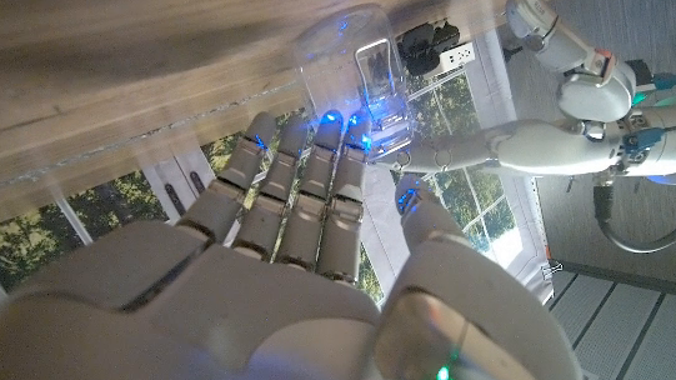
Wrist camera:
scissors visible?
no
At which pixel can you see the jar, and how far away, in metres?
347,65, 0.190 meters
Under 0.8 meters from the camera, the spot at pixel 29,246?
yes
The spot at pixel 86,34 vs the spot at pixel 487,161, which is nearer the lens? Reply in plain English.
Of the spot at pixel 86,34 and the spot at pixel 487,161, the shallower in depth is the spot at pixel 86,34.
